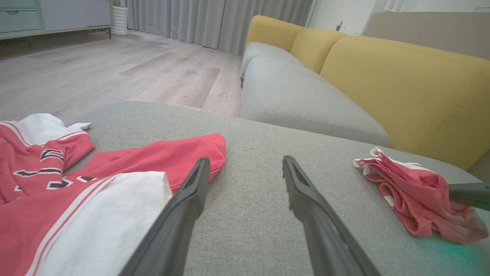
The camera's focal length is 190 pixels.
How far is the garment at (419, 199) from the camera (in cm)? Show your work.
Real size ~ 8.4 cm
Edge pixels: (400, 218), (442, 177)
Apparent size = sqrt((442 - 400)**2 + (218 - 177)**2) = 59 px
Depth = focal length * real size / apparent size = 190 * 8.4 / 59 = 27.1 cm
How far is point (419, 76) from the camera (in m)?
0.70
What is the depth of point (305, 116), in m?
0.67
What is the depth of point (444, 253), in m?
0.23
